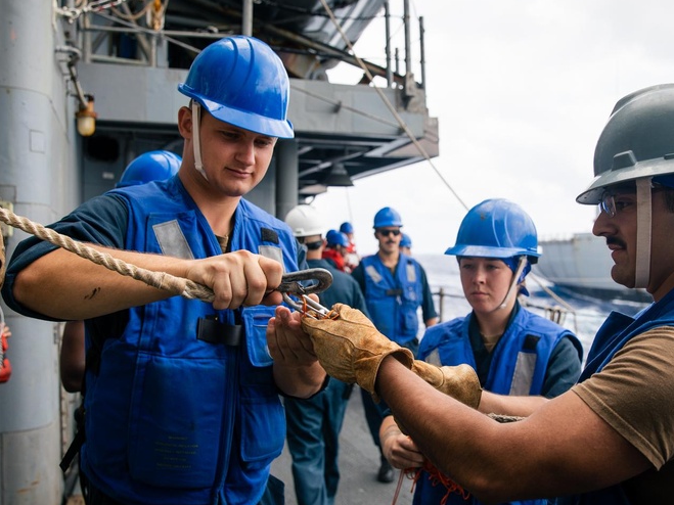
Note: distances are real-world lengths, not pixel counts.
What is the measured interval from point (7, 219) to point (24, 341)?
3.11m

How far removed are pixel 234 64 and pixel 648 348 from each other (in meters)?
1.44

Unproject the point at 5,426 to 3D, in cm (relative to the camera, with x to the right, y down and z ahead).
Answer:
(-201, 106, 381)

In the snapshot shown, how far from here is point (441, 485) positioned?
91.6 inches

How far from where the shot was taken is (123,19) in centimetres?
691

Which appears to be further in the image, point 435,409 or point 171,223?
point 171,223

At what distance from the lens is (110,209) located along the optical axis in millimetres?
1781

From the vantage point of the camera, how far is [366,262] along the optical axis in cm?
680

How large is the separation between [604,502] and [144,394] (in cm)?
124

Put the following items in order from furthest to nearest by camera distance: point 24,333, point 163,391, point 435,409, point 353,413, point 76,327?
point 353,413
point 24,333
point 76,327
point 163,391
point 435,409

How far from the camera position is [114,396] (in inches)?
69.3

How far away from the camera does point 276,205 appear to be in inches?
348

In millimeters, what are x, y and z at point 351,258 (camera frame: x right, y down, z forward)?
(310, 122, 12439)

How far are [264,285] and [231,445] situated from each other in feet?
2.07

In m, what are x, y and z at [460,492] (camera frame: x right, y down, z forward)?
(0.46, 0.88, 2.18)

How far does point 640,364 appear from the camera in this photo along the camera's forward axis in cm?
119

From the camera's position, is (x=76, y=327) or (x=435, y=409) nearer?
(x=435, y=409)

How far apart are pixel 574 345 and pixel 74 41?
4.98 metres

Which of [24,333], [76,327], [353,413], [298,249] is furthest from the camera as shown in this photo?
[353,413]

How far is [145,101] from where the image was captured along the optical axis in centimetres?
706

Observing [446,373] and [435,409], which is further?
[446,373]

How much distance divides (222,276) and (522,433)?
76cm

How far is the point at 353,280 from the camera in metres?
4.53
